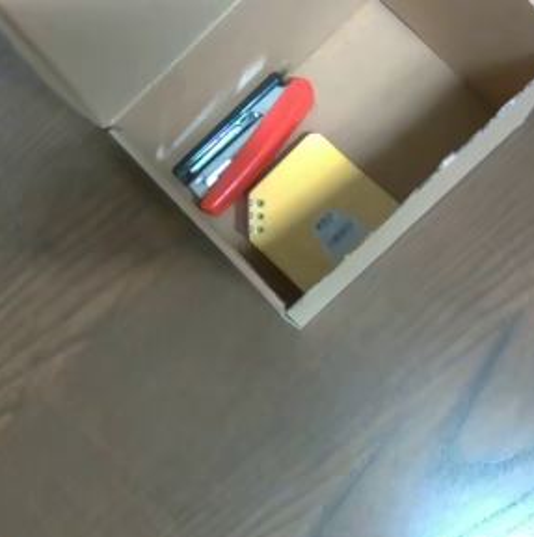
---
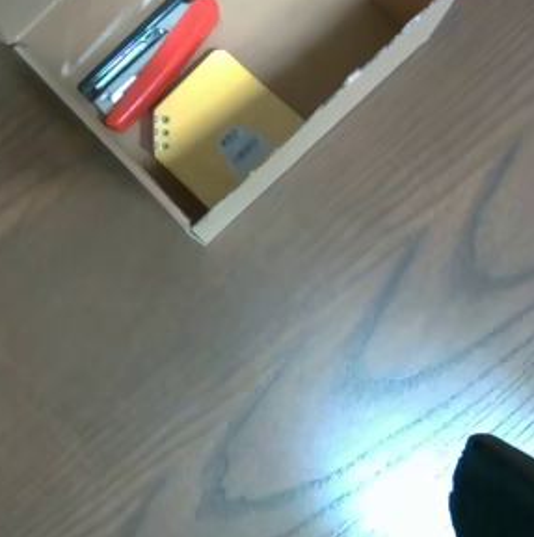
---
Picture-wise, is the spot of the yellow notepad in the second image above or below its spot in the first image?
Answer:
Above.
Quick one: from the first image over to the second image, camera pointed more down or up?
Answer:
Down.
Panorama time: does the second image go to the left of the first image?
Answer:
No.
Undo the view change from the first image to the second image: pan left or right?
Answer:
Left.
